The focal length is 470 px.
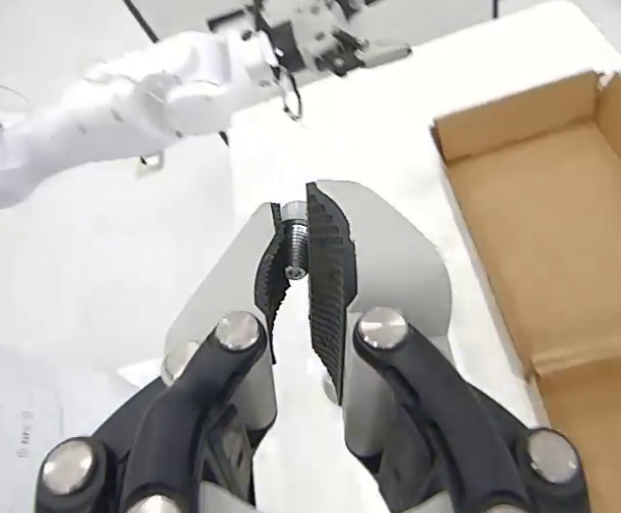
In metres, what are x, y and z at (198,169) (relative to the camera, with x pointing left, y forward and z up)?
(0.441, 1.793, 0.323)

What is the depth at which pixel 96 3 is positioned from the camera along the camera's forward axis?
277.4 centimetres

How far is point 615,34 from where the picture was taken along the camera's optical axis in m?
1.475

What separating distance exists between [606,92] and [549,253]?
8.88 inches

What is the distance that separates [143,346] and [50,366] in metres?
1.035

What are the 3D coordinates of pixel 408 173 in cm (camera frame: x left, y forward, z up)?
(-12.5, 63.4, 11.1)

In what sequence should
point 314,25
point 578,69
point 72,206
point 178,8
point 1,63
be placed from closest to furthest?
point 314,25 → point 578,69 → point 178,8 → point 72,206 → point 1,63

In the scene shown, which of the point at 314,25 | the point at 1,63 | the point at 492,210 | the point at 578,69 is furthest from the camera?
the point at 1,63

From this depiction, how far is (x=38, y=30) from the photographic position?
2835 mm

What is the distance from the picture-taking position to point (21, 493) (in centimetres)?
41.8

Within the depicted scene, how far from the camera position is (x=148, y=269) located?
1.653 meters

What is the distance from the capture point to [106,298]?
1.651m

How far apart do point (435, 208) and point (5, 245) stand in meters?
1.971

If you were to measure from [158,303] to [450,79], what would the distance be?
47.28 inches

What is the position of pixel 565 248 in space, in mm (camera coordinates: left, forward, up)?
(-283, 517, 7)

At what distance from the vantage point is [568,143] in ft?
1.888

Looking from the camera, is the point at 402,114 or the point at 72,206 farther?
the point at 72,206

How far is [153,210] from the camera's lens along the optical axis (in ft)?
5.863

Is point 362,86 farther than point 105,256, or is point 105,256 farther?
point 105,256

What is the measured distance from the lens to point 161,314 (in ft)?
5.069

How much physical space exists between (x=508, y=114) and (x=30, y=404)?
0.604m

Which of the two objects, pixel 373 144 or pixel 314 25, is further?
pixel 373 144

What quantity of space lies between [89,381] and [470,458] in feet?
1.744
